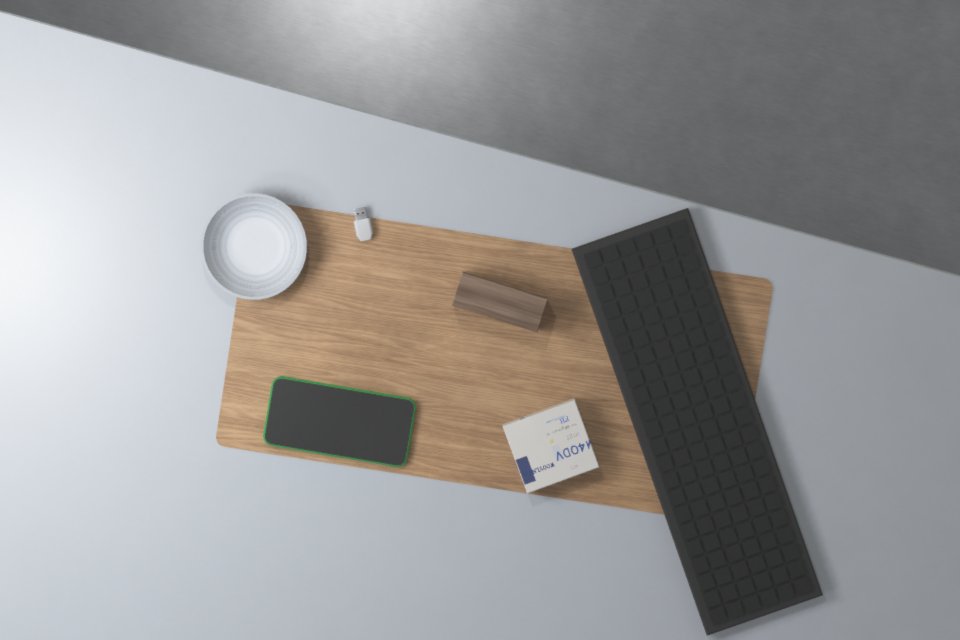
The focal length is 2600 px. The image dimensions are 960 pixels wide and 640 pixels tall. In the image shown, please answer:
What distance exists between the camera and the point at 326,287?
2.750 metres

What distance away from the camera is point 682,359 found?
8.977ft

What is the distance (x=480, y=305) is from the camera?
270.4 cm

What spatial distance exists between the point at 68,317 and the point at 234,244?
0.193 meters

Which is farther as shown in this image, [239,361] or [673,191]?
[673,191]

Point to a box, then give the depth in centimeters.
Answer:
(550,445), 273.0 centimeters

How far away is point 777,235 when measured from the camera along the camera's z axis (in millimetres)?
2748

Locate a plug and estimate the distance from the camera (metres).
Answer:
(363, 225), 2.737 metres

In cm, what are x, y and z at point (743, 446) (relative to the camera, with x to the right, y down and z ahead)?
(27.8, 13.3, 274.3)

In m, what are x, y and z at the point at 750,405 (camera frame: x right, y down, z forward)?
(0.285, 0.090, 2.741)

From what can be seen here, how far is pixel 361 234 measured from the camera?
2737 millimetres

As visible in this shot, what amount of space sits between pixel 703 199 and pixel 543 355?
0.754m

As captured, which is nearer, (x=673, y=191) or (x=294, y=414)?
(x=294, y=414)

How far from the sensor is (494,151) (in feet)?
9.004

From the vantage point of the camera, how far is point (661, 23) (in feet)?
11.264

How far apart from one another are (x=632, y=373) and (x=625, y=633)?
279 millimetres

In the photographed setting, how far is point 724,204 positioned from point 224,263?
0.925m

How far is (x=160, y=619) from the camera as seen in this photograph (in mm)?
2766
